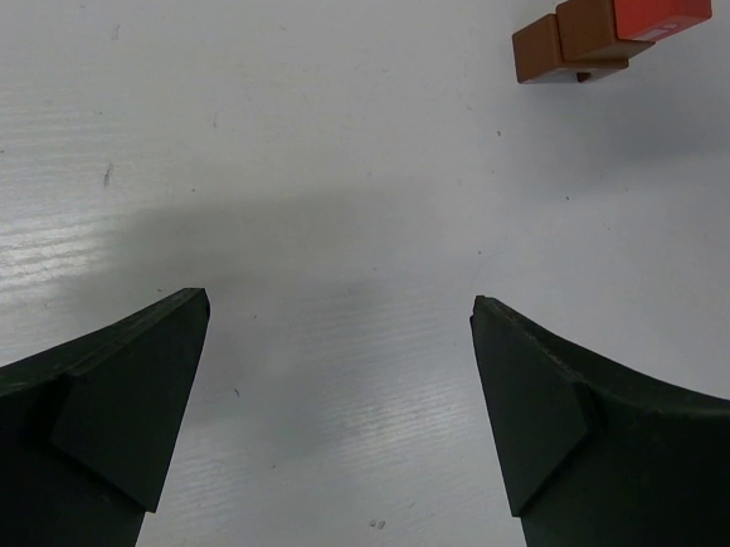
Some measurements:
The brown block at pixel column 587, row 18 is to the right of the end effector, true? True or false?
True
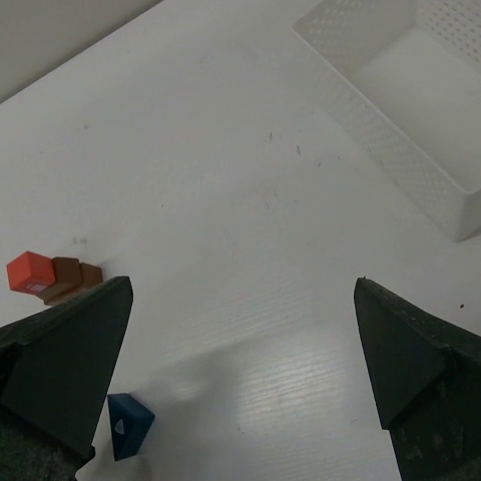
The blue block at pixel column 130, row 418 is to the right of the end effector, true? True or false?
False
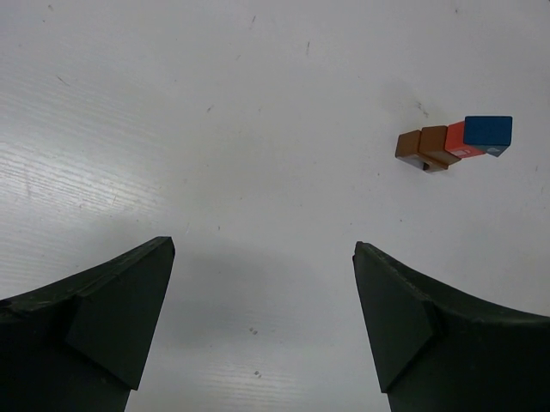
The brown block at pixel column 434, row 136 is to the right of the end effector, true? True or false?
True
